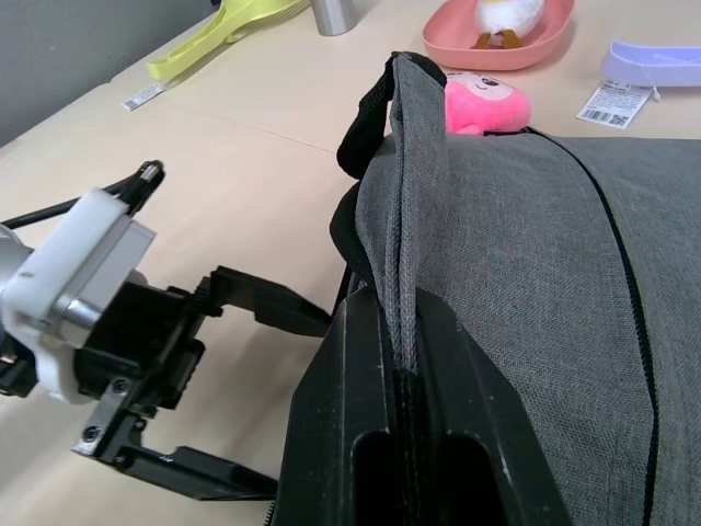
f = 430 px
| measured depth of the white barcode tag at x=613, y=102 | 35.1 cm |
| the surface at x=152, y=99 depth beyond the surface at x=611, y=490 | 47.9 cm |
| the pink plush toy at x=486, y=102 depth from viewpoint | 32.7 cm |
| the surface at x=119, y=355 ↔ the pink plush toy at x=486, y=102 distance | 29.9 cm |
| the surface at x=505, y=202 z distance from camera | 14.9 cm |
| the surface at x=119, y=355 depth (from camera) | 16.8 cm |
